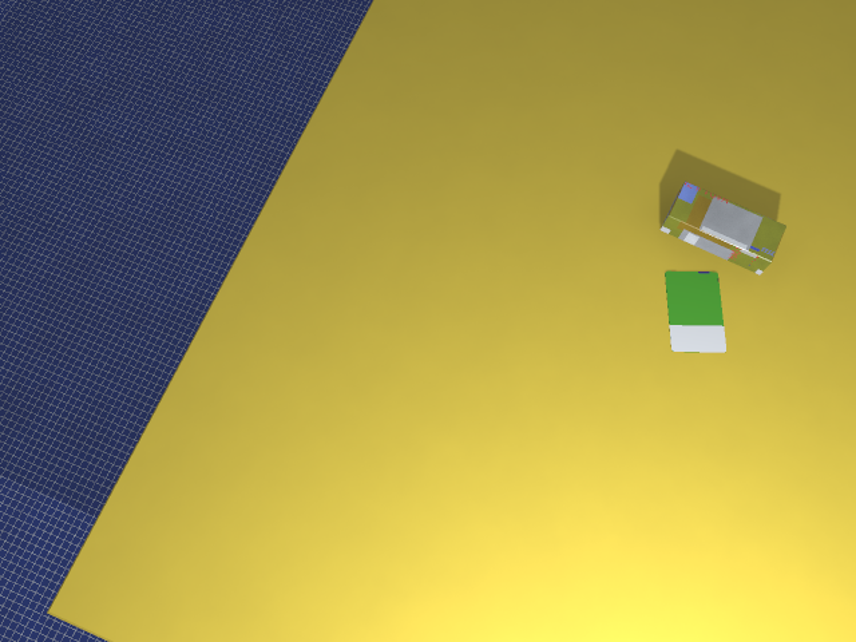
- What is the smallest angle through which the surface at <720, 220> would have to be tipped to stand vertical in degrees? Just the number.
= 90
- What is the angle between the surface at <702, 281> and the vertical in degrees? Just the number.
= 90
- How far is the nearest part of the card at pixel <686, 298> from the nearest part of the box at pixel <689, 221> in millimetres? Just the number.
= 18
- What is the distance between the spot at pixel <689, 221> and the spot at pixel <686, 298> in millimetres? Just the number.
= 77
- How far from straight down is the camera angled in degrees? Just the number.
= 20
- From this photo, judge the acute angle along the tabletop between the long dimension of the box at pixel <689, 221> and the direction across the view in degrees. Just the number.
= 28
